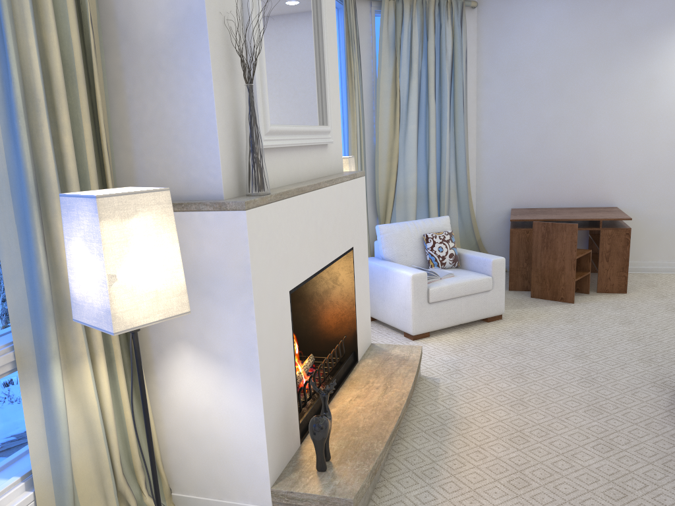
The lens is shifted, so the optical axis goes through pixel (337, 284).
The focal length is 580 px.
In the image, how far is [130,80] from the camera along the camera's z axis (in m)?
1.81

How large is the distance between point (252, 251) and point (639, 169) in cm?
446

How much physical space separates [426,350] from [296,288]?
168 centimetres

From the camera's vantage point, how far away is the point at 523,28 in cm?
507

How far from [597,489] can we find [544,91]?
3.97 meters

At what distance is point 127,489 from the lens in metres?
1.80

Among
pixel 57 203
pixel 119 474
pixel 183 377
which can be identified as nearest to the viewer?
pixel 57 203

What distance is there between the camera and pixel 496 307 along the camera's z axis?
4.09m

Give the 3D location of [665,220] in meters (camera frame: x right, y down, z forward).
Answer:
(2.87, -0.56, 5.11)

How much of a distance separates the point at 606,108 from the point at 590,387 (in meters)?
3.07

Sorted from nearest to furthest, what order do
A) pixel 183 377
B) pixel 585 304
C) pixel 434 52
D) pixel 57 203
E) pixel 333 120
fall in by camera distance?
1. pixel 57 203
2. pixel 183 377
3. pixel 333 120
4. pixel 585 304
5. pixel 434 52

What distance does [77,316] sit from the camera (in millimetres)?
1449

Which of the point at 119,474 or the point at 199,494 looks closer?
the point at 119,474

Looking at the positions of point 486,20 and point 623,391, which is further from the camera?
point 486,20

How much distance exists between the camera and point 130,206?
1338 mm

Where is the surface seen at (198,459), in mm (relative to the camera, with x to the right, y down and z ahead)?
(-482, 606, 2019)

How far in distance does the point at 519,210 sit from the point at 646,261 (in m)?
1.22

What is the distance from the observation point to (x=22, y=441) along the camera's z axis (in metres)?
1.59

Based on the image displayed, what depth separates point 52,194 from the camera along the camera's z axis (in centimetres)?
154

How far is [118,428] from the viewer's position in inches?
72.4

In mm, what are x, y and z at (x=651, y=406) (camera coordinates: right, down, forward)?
(1483, 579, 2755)

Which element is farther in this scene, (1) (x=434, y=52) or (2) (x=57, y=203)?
(1) (x=434, y=52)

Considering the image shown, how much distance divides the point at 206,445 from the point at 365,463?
0.56 metres
